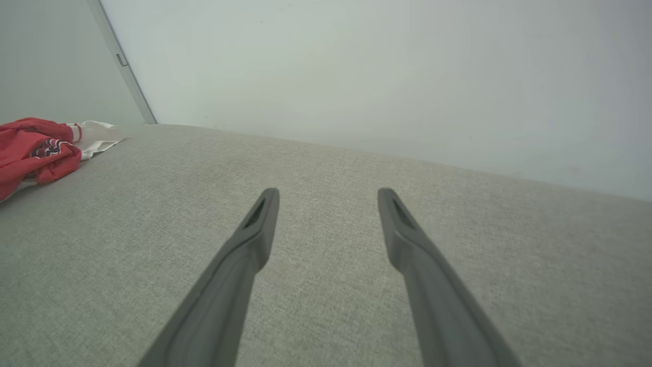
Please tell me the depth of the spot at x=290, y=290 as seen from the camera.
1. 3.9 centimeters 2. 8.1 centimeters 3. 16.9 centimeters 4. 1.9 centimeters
3
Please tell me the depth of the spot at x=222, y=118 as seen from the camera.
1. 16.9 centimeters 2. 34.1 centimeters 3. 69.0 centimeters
3
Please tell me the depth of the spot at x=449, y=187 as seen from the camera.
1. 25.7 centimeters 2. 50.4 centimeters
1
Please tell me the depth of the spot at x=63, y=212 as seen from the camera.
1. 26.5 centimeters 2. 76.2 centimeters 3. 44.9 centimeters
1
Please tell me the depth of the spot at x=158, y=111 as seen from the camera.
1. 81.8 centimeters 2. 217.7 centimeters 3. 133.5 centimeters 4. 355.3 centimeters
1
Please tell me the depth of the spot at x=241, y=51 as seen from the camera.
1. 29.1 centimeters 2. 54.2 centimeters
2
